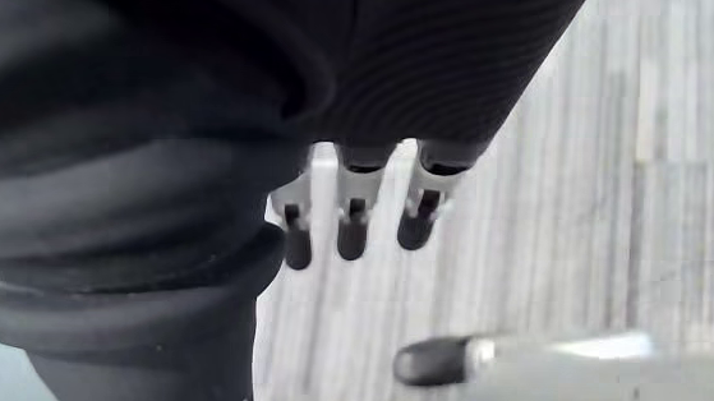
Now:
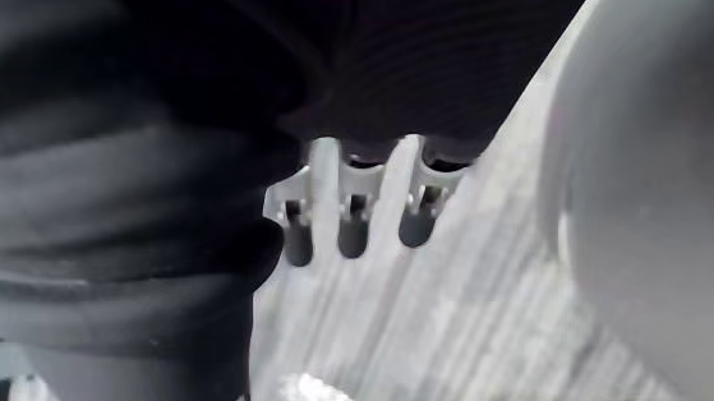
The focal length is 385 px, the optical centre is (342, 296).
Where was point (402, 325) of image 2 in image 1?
out of view
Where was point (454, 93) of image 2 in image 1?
on the gripper
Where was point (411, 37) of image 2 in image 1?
on the gripper
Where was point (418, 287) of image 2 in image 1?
out of view
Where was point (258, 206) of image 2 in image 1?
on the gripper
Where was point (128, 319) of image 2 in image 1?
on the gripper
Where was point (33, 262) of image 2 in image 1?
on the gripper
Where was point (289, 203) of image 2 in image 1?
on the gripper
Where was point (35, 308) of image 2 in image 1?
on the gripper
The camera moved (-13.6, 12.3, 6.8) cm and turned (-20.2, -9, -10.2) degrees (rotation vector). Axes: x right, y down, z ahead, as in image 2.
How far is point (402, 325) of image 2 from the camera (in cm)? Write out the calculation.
Match in image 1: out of view, so can't triangulate
Estimated depth ≈ 63.0 cm
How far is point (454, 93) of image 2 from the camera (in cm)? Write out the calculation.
Match in image 1: it moves with the camera, so can't triangulate
Estimated depth ≈ 8.0 cm
